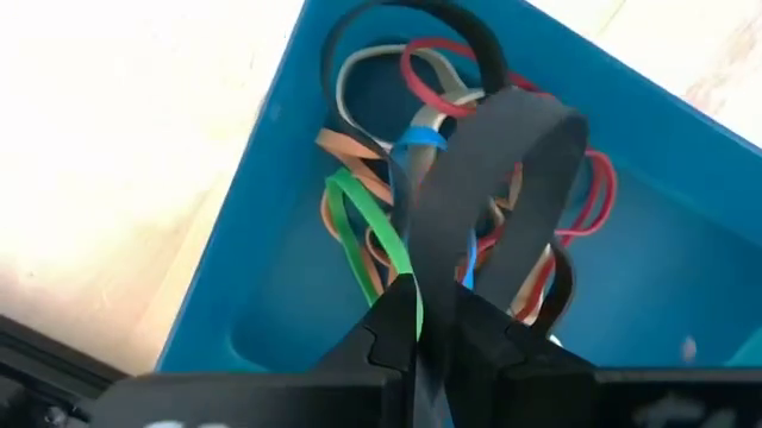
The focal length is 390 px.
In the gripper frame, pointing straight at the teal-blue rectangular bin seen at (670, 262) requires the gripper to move down.
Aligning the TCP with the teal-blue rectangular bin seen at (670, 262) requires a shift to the right.
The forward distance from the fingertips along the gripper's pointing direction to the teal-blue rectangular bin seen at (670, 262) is 2.6 in.
